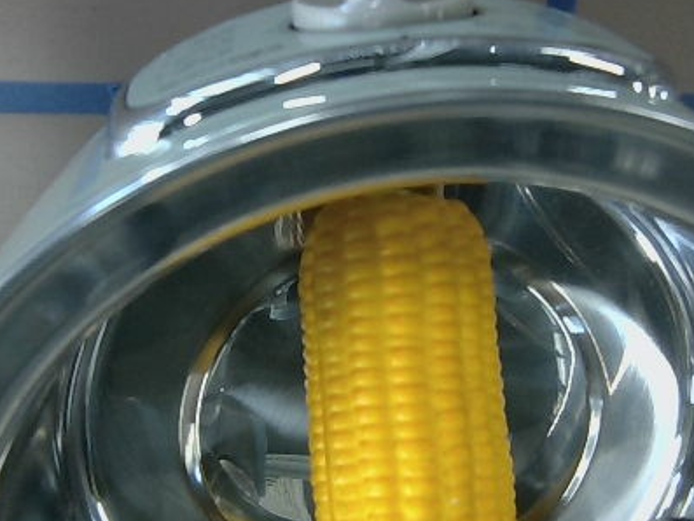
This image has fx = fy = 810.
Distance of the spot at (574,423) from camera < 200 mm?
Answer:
no
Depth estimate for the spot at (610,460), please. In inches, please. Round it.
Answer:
Estimated at 10 in.
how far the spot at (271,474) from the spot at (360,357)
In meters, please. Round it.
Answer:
Somewhere around 0.09 m.
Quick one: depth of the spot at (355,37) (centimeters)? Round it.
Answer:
15 cm from the camera.
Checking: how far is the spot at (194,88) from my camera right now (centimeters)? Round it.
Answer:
15 cm or so.
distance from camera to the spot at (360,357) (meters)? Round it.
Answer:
It's 0.19 m away.
